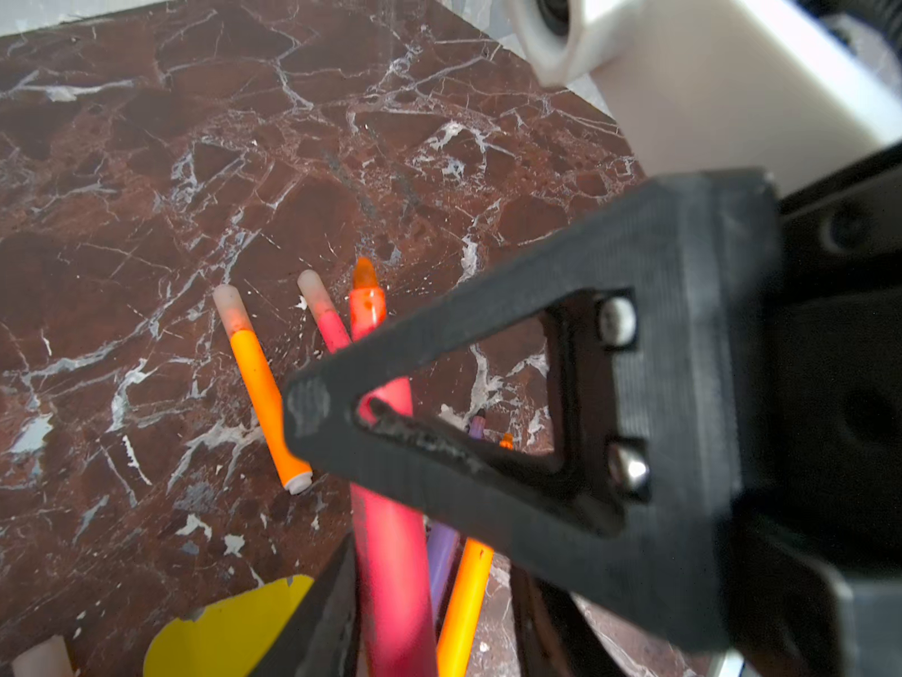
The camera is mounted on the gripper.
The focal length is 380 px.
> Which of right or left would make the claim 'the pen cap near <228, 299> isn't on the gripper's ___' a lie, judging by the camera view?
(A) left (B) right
(A) left
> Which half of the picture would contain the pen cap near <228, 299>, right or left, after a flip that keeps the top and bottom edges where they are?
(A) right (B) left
(A) right
